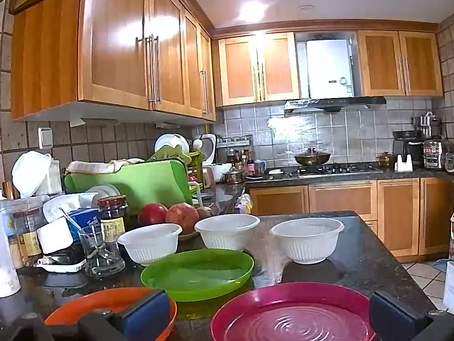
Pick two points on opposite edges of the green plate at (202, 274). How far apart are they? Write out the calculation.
True span ~ 17.1 cm
Edges: (143, 284), (253, 266)
Span in pixels = sqrt((253 - 143)**2 + (284 - 266)**2) = 111 px
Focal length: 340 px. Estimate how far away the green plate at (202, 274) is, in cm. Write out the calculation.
Distance from the camera = focal length * true span / span in pixels = 340 * 17.1 / 111 = 52.4 cm
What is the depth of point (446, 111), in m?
2.677
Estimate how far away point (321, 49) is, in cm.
267.7
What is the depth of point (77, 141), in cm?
130.9
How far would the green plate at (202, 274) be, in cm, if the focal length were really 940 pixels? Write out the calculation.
Distance from the camera = focal length * true span / span in pixels = 940 * 17.1 / 111 = 144.8 cm
